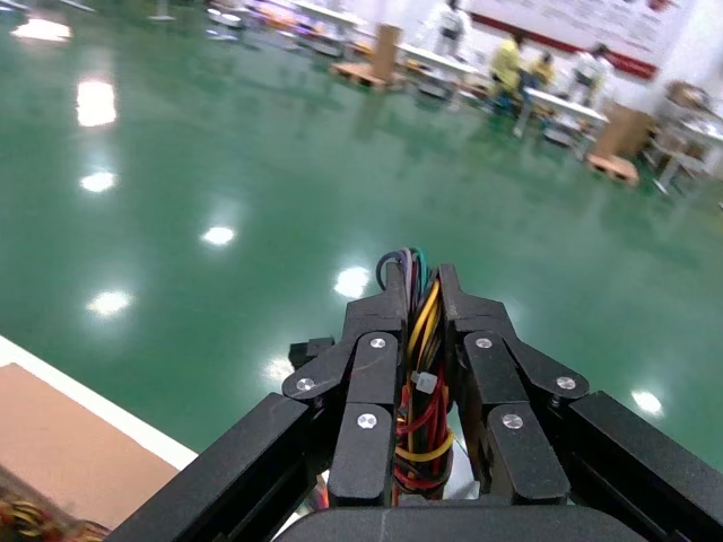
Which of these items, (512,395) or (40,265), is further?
(40,265)

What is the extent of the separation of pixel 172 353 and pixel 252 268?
2.154ft

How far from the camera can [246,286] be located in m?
2.25

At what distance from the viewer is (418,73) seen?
6.01 meters

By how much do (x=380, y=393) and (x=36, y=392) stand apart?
2.364ft

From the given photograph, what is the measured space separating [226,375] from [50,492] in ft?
4.17

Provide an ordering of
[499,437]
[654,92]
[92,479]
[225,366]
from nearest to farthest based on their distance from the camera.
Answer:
[499,437] → [92,479] → [225,366] → [654,92]

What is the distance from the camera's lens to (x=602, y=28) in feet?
17.23

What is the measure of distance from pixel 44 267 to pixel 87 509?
183.5cm

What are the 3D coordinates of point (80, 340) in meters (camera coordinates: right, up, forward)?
(-0.987, -0.245, 1.777)

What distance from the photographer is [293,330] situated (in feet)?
6.78

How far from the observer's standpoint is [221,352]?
73.90 inches

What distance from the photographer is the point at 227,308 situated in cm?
208.6

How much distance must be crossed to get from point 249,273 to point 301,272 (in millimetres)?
248

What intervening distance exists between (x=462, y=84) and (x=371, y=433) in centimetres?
629.6

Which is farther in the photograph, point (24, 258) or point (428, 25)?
point (428, 25)

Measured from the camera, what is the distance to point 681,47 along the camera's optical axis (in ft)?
16.50

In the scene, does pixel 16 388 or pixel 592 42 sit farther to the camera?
pixel 592 42

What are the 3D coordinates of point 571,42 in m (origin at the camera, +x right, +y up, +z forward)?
(2.360, 2.577, 5.420)

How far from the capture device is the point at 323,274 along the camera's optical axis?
8.042ft

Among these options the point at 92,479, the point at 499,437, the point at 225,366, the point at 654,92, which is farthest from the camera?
the point at 654,92

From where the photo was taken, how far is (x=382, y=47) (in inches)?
220.48

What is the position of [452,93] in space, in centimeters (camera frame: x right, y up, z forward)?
(110.4, 215.2, 592.0)
